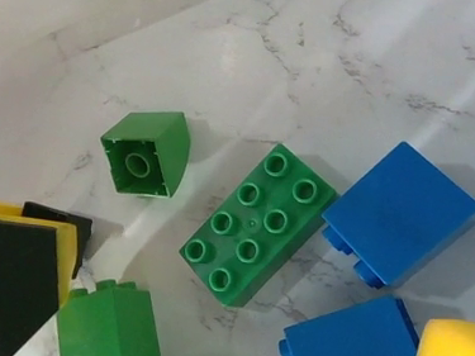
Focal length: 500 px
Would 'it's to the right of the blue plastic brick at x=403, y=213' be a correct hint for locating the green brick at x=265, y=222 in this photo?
no

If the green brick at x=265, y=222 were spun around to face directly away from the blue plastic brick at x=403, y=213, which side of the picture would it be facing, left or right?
left

